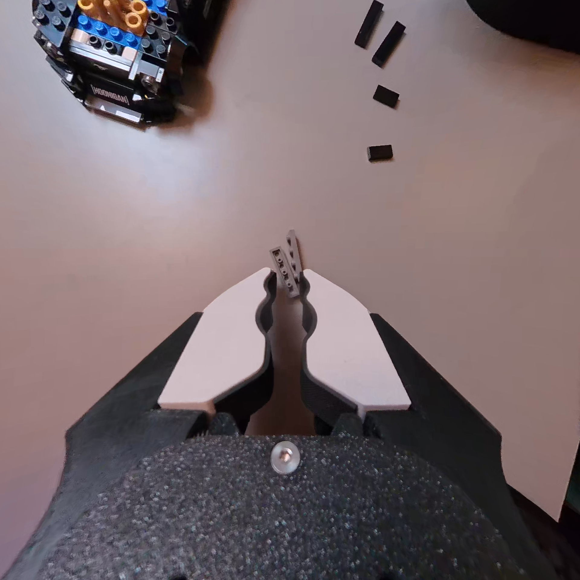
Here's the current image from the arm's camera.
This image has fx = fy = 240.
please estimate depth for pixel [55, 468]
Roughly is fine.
14cm
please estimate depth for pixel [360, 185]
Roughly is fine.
16cm
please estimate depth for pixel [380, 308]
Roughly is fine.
16cm
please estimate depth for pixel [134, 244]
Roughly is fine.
15cm
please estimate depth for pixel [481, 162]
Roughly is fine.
17cm
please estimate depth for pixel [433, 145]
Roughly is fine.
17cm
